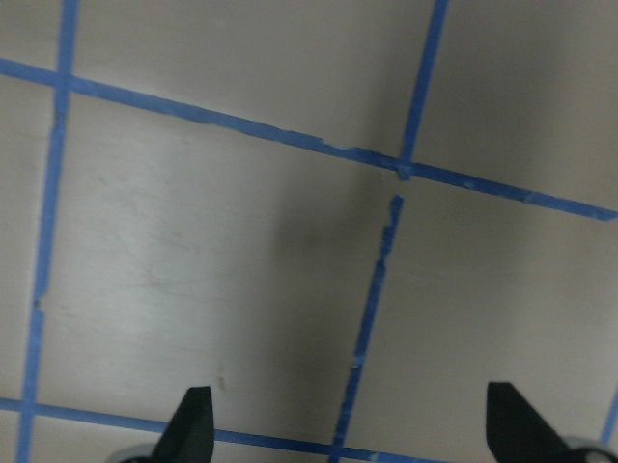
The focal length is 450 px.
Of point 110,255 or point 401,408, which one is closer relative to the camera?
point 110,255

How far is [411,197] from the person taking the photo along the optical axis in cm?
34.1

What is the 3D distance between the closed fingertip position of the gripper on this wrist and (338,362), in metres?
0.20

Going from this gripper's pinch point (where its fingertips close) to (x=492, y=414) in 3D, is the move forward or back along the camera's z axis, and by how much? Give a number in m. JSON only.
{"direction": "back", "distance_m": 0.020}

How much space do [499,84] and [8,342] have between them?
408 millimetres

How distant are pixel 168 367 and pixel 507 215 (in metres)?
0.29

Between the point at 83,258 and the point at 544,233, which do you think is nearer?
the point at 83,258

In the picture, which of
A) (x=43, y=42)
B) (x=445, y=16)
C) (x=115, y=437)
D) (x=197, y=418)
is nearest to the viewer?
(x=197, y=418)

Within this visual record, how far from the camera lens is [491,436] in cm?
14.1

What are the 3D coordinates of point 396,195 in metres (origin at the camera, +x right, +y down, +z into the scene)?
(0.064, -0.029, 0.339)

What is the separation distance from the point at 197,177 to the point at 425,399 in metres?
0.26

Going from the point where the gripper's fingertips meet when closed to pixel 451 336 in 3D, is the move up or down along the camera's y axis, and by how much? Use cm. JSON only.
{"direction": "down", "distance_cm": 2.7}

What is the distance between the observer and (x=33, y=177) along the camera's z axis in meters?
0.30

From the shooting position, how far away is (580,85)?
0.34 metres

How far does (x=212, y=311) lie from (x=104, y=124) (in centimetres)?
15.2

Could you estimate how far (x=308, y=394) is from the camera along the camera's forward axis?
0.36 m

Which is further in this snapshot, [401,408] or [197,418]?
[401,408]

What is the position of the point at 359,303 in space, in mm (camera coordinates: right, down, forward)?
(38, 55, 352)

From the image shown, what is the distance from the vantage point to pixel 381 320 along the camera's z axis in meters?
0.36

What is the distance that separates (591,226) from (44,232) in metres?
0.42

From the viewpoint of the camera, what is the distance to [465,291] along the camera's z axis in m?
0.36

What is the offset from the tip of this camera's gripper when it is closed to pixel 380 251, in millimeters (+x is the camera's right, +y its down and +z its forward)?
(41, -44, 186)

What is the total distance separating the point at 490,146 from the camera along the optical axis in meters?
0.34

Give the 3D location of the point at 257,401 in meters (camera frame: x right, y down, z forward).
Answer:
(-0.043, 0.135, 0.358)

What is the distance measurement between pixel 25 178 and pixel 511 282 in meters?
0.37

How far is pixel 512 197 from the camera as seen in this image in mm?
351

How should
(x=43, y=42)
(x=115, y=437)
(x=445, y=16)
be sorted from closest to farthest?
(x=43, y=42)
(x=445, y=16)
(x=115, y=437)
